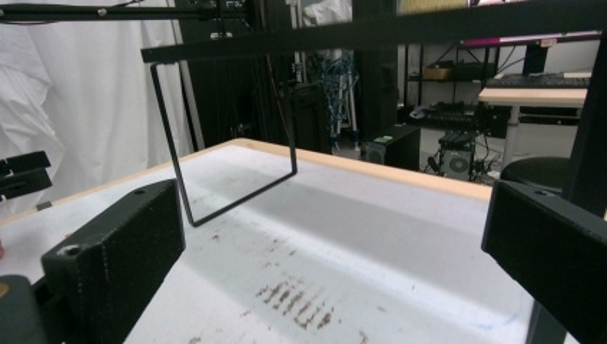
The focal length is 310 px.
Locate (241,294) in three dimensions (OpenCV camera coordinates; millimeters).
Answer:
(-57, 113, 283)

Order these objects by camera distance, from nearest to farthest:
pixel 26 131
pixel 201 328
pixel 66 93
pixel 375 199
pixel 201 328
pixel 375 199
pixel 26 131
pixel 66 93

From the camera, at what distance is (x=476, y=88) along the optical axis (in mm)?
2806

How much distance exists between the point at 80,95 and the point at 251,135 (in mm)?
1051

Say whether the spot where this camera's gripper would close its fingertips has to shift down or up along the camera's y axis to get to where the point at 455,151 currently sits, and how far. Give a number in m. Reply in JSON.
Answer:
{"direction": "up", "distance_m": 0.104}

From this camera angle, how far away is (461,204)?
1.295 ft

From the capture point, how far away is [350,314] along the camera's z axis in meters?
0.25

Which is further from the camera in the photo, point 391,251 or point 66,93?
point 66,93

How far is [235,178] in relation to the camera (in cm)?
53.7

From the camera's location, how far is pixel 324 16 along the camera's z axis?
2.58 meters

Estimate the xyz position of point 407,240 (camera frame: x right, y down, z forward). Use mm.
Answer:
(113, 75, 336)

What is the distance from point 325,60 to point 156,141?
4.765 ft

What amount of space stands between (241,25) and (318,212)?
196.3 centimetres

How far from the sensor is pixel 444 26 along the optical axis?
14.7cm

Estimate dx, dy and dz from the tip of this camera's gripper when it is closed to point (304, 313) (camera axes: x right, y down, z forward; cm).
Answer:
(-0.8, 11.1, 14.6)

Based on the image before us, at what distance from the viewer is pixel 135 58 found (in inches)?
64.10

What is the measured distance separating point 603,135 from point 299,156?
1.700ft

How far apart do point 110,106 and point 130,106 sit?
9.3 cm

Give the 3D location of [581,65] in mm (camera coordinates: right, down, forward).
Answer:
(2005, -762, 2226)

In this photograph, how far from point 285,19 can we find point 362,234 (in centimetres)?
241.2

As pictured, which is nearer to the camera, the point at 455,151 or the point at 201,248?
the point at 201,248

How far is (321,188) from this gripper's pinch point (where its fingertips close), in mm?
361

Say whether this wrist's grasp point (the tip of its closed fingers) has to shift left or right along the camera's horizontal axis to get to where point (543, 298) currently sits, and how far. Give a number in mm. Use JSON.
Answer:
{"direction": "right", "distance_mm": 49}

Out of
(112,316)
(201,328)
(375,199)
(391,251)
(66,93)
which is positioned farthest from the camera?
(66,93)

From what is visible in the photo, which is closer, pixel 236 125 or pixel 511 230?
pixel 511 230

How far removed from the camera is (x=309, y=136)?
222.0 centimetres

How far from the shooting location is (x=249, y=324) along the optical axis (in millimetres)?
252
